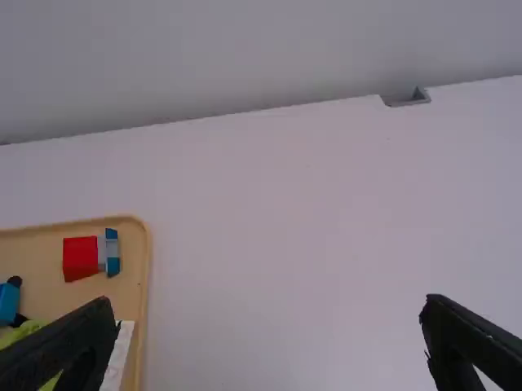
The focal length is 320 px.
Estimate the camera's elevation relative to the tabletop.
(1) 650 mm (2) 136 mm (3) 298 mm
3
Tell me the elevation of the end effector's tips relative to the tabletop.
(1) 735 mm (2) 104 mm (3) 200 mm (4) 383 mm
3
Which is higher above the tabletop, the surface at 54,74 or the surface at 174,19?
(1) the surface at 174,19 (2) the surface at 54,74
1
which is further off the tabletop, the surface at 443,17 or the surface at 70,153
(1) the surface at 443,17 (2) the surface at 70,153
1
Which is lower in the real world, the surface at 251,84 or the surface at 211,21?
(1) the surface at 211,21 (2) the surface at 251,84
2
